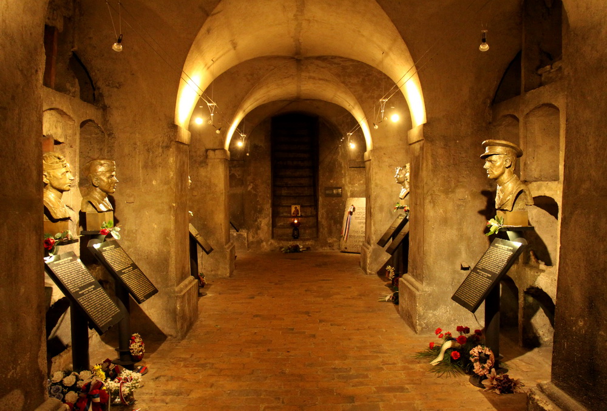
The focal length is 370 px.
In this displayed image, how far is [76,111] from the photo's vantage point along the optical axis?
4.70 m

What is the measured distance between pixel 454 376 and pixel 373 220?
211 inches

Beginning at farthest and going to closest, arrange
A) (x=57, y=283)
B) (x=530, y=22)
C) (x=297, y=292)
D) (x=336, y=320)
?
1. (x=297, y=292)
2. (x=336, y=320)
3. (x=530, y=22)
4. (x=57, y=283)

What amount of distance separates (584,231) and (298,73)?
7536mm

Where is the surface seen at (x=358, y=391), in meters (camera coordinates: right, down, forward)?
(0.58, 1.96, 3.93)

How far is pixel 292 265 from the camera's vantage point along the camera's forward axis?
11016 mm

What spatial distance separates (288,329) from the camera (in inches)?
229

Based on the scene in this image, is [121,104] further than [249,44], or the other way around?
[249,44]

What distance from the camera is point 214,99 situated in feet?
27.8

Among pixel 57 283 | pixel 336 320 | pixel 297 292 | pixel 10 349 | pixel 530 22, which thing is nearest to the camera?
pixel 10 349

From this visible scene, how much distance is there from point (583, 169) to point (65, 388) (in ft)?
14.3

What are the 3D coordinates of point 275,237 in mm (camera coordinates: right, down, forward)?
(-1061, 1210, 14062)

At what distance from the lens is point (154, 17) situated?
4758mm

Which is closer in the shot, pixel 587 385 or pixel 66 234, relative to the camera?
pixel 587 385

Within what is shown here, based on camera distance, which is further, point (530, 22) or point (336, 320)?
point (336, 320)

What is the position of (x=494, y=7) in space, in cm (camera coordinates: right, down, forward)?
(244, -253, 477)

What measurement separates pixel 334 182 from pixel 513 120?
8661mm

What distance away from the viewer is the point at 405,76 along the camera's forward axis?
588 cm

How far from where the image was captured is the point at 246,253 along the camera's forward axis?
1332 centimetres

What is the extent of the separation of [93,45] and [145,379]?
4.28m

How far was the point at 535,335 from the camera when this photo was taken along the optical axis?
198 inches

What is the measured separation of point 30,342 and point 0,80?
60.8 inches

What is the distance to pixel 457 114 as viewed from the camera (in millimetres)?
5430
